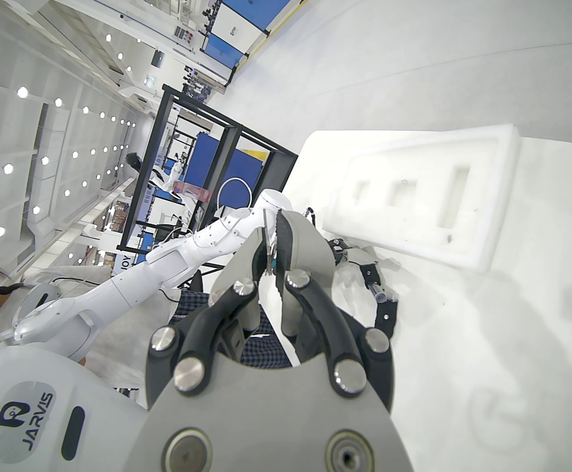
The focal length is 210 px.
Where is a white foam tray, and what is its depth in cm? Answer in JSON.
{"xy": [492, 201], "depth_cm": 26.1}
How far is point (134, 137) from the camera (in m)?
5.68
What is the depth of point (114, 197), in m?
5.43
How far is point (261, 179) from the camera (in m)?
1.48
